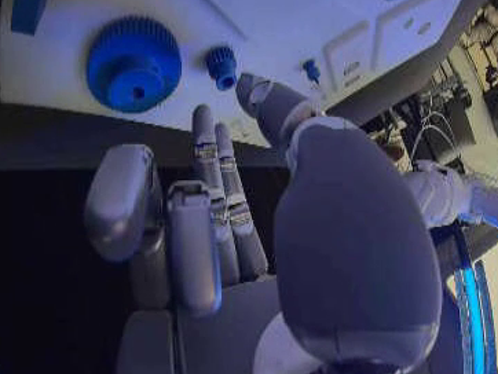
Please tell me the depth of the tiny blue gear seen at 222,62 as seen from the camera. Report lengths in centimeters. 11.7 cm
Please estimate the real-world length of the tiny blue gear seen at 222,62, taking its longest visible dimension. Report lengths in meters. 0.027 m
